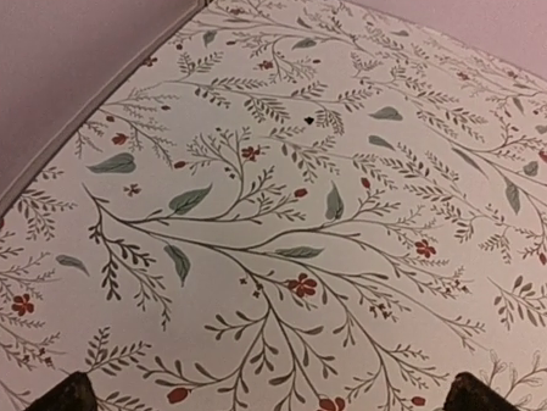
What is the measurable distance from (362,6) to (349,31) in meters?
0.079

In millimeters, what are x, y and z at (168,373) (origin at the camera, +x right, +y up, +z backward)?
(-53, -87, -198)

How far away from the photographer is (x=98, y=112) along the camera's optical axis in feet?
0.987

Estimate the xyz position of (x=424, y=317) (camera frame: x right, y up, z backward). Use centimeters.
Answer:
(9.2, -6.9, -23.6)

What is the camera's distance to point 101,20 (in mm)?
339

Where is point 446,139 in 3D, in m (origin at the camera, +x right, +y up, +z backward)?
(0.152, 0.057, -0.340)

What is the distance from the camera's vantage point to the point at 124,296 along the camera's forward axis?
219mm

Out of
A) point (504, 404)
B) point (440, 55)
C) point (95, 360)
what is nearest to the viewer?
point (504, 404)

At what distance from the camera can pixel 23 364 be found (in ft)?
0.605

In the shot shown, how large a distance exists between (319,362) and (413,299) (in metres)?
0.073

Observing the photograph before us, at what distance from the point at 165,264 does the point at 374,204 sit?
146 millimetres

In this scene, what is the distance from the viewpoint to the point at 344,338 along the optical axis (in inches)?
8.77

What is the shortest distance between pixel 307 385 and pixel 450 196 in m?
0.181

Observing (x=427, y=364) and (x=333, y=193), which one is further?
(x=333, y=193)

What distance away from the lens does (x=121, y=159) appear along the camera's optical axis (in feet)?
0.909

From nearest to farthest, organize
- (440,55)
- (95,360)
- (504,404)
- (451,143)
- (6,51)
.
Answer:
1. (504,404)
2. (95,360)
3. (6,51)
4. (451,143)
5. (440,55)

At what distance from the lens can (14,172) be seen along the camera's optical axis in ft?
0.992

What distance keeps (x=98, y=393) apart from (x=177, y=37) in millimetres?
324

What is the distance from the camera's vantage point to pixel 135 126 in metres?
0.297

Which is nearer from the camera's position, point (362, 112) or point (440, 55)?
point (362, 112)

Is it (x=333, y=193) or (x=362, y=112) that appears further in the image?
(x=362, y=112)

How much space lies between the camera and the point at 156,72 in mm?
339

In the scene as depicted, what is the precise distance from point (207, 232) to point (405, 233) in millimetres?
131
